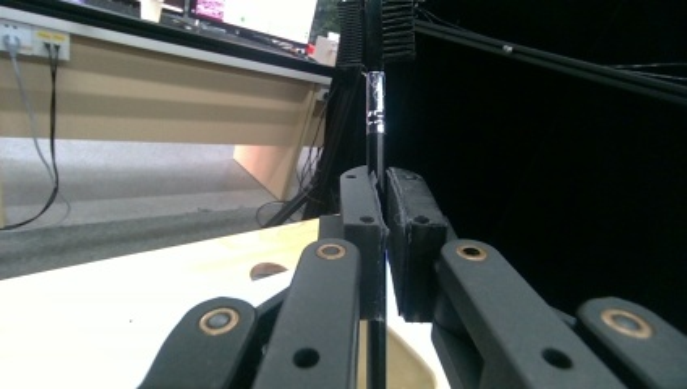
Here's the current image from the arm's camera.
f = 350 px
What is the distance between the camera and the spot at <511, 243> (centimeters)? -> 112.0 cm
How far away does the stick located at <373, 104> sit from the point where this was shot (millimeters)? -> 108 mm
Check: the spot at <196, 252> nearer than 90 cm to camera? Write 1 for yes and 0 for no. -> 1
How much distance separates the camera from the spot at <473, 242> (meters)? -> 0.079 m
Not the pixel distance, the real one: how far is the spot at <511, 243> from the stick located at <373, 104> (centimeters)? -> 115.5 cm
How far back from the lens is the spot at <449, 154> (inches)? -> 48.8 in
